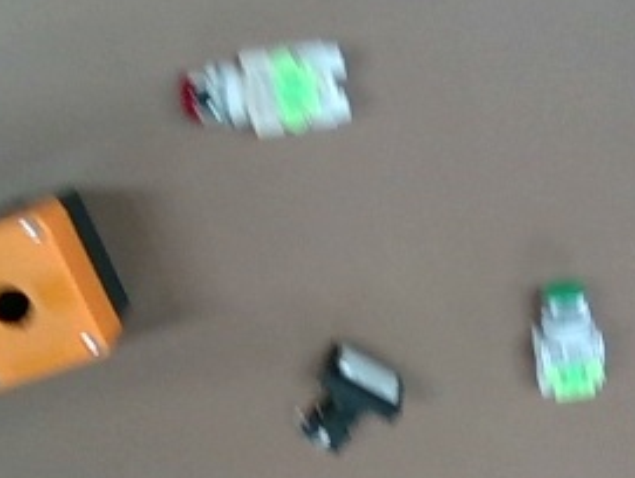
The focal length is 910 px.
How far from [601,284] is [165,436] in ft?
0.919

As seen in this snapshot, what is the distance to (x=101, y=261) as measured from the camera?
20.16 inches

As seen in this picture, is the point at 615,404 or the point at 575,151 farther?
the point at 615,404

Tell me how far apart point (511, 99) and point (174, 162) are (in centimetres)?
18.6

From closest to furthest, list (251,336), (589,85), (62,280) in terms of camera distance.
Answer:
1. (62,280)
2. (589,85)
3. (251,336)

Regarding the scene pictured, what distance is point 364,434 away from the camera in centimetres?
55.7

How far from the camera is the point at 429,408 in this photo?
1.810ft

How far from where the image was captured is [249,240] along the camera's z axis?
1.716 ft

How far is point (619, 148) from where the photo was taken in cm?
50.3

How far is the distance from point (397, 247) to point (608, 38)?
0.160m

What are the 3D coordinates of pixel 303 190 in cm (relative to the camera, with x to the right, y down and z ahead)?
(-0.7, -2.5, 51.4)

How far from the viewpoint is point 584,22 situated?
484mm

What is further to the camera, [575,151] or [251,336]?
[251,336]

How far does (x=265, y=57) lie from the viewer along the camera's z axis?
469 millimetres

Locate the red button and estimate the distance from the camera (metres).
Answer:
(190, 97), 0.488 metres

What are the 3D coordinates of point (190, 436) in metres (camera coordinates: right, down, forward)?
(-0.077, 0.122, 0.560)

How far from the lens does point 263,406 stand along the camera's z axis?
21.78 inches

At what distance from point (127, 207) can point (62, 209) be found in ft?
0.149
